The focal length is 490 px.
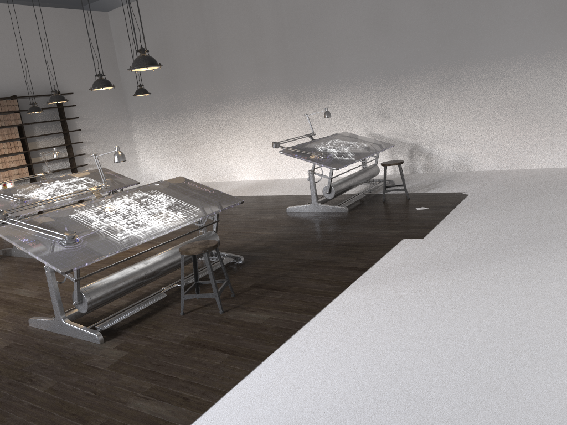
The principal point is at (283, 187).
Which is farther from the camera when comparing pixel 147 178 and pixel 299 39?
pixel 147 178

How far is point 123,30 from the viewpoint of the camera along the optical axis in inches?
467

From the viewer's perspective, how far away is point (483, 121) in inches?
308

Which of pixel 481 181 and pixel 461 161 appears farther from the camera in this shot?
pixel 461 161

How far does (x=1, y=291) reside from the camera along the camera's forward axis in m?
5.29

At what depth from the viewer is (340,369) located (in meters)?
2.84

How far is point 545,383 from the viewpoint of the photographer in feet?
8.01

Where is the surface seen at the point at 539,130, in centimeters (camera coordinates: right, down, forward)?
(386, -85, 742)

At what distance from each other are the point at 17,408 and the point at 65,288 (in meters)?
2.26

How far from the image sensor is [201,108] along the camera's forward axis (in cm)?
1103

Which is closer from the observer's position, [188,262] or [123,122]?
[188,262]

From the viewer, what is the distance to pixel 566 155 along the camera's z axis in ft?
23.9

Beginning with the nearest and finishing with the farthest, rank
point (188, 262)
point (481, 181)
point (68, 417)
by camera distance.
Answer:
1. point (68, 417)
2. point (188, 262)
3. point (481, 181)

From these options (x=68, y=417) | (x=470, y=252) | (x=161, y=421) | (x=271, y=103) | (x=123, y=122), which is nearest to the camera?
(x=161, y=421)

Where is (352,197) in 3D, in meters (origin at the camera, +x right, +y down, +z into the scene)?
(1.02, 0.15, 7.17)

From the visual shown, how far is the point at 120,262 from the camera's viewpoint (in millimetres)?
4035

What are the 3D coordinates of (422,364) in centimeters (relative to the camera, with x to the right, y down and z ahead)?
(78, 100, 276)

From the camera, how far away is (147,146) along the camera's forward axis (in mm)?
12301

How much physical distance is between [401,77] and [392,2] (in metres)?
1.24

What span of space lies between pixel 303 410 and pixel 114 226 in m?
2.38

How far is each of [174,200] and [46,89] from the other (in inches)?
294

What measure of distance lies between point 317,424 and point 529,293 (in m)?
1.93

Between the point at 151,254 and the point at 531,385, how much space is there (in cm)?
443
